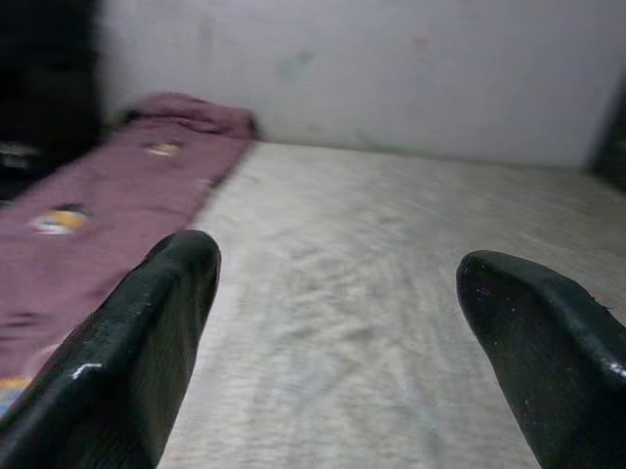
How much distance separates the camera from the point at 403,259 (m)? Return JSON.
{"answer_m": 0.848}
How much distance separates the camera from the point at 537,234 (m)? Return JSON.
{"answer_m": 0.993}
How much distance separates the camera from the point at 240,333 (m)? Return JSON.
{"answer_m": 0.632}
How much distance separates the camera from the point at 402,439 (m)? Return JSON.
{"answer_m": 0.493}
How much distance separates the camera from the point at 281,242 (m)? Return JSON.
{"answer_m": 0.867}
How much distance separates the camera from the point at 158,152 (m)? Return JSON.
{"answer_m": 1.194}
